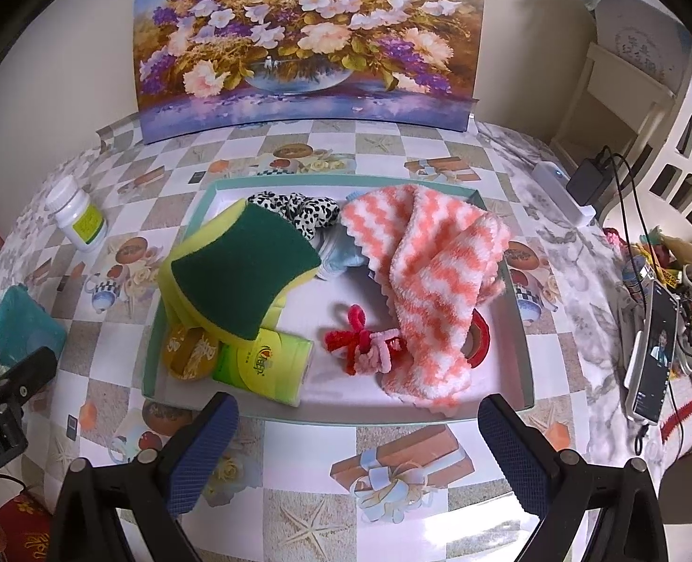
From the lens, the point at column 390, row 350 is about 0.195m away.
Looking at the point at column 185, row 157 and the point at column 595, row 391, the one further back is the point at column 185, row 157.
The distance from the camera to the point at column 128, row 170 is 0.375m.
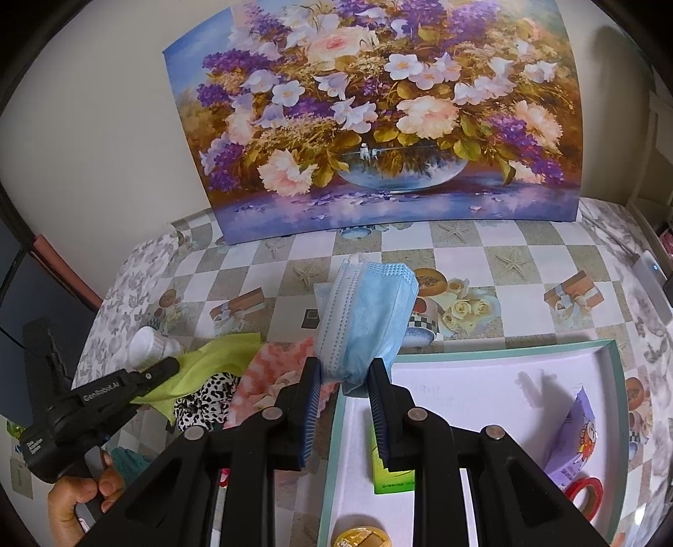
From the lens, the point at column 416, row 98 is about 0.231m away.
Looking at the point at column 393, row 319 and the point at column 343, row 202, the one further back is the point at column 343, row 202.
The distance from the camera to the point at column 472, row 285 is 0.265m.
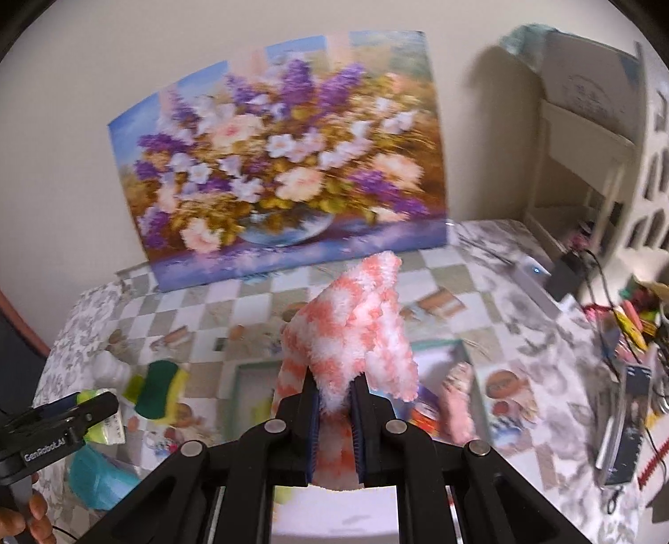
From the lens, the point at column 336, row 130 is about 0.385m away.
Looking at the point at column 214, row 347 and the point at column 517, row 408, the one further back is the point at column 214, row 347.
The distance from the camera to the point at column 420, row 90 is 0.350m.
